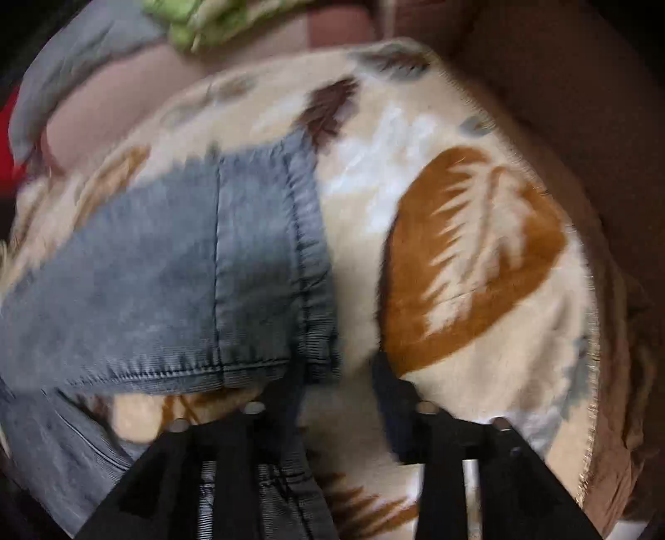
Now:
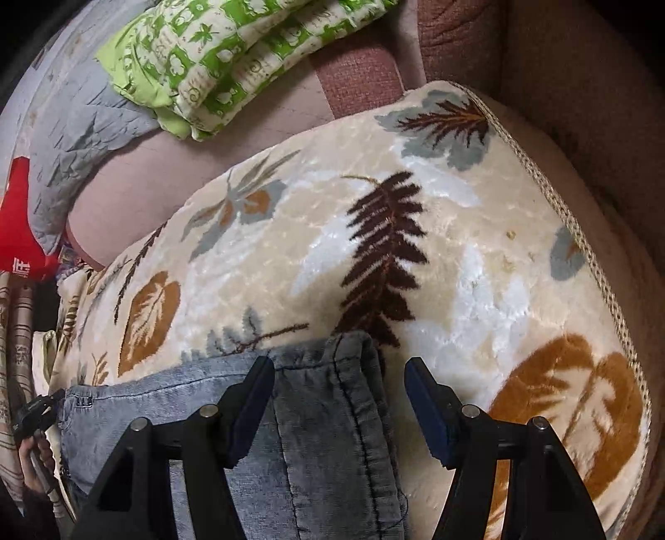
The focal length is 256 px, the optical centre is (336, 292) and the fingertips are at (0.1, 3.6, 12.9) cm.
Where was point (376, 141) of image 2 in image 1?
[336, 65]
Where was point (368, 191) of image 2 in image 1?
[323, 87]
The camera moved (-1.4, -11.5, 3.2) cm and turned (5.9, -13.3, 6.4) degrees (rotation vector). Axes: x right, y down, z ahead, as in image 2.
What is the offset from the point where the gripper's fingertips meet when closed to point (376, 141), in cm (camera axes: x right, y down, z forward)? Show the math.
Same point in image 1: (336, 65)
Lens distortion: too large to triangulate
Depth ≈ 21.8 cm
Right of the camera ≈ 3.9 cm
Down from the camera ≈ -14.8 cm
From the fingertips = (right, down, depth) - fingertips = (3.9, -14.8, 21.8) - (0.1, 3.6, 12.9) = (3.8, -18.4, 8.9) cm
If I closed now, would that point be between the fingertips? no
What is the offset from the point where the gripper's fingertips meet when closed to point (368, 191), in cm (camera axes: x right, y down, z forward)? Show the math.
Same point in image 1: (323, 87)
Lens distortion: too large to triangulate
Depth ≈ 19.7 cm
Right of the camera ≈ 2.6 cm
Down from the camera ≈ -8.3 cm
From the fingertips = (right, down, depth) - fingertips = (2.6, -8.3, 19.7) - (0.1, 3.6, 12.9) = (2.5, -11.9, 6.8) cm
If I closed now, would that point be between the fingertips? no
